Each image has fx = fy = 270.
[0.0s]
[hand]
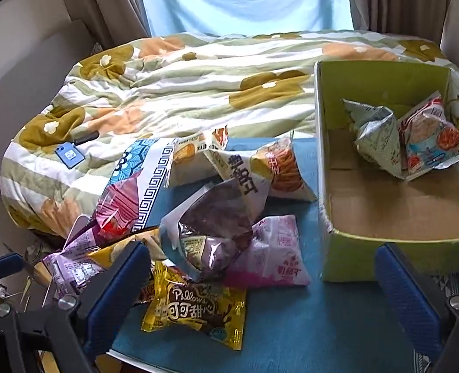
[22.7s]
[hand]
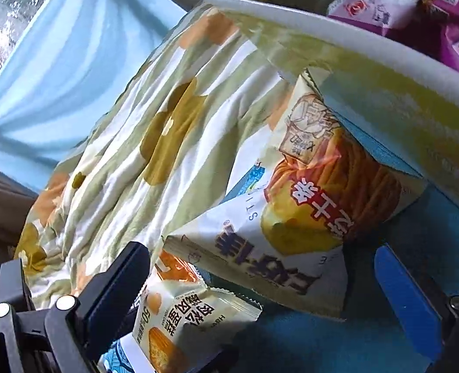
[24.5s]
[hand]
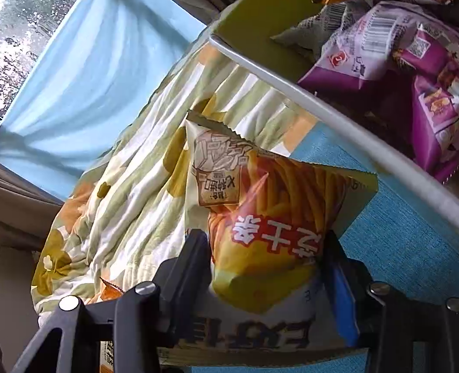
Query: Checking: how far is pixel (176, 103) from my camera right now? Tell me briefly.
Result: In camera coordinates, pixel (176, 103) has a depth of 858 mm.
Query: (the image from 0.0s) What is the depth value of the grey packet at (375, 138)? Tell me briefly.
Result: The grey packet at (375, 138) sits 307 mm from the camera.
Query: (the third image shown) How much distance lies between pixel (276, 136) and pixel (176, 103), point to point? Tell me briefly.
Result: Between pixel (276, 136) and pixel (176, 103), the distance is 466 mm.
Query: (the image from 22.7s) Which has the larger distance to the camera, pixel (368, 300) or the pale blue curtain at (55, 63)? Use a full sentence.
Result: Measured from the camera, the farther of pixel (368, 300) and the pale blue curtain at (55, 63) is the pale blue curtain at (55, 63).
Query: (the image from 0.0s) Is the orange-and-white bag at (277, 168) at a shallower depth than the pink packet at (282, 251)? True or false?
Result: False
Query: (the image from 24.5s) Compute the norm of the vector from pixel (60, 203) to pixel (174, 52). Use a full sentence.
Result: Pixel (174, 52) lies at a distance from pixel (60, 203) of about 1059 mm.
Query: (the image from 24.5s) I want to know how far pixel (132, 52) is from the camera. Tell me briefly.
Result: Pixel (132, 52) is at a depth of 1205 mm.
